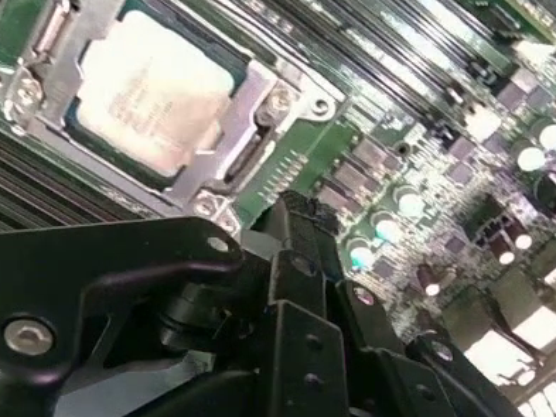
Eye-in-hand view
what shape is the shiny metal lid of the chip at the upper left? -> it's roughly square with rounded corners.
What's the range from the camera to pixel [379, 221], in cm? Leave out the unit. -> 20.1
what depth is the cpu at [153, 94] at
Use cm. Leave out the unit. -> 18.2
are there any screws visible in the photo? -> yes, there are several.
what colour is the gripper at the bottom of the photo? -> the gripper is black.
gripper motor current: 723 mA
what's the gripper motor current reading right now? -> 723 mA
